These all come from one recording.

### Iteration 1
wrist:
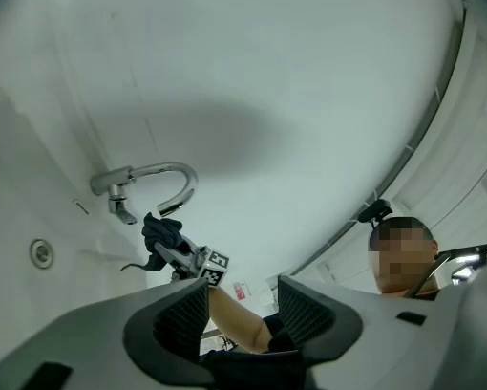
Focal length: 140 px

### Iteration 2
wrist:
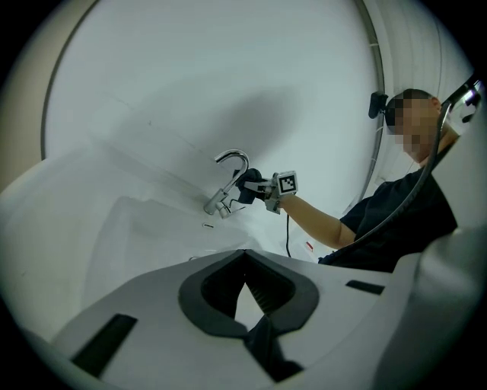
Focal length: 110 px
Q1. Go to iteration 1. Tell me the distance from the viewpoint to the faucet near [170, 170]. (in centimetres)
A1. 29.6 centimeters

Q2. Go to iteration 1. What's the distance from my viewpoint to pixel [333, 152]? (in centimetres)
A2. 57.0 centimeters

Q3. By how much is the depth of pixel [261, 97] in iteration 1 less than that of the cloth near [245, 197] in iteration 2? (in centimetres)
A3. 10.4 centimeters

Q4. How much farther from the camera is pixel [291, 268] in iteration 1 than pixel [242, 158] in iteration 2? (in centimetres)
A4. 239.9 centimeters

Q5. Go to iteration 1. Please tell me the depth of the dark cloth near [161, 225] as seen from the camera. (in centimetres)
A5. 30.0 centimeters

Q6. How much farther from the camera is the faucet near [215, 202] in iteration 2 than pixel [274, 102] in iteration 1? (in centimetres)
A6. 7.7 centimeters

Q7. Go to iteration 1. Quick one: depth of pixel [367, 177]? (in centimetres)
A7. 92.0 centimeters

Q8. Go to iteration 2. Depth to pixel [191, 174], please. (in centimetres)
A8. 39.1 centimeters

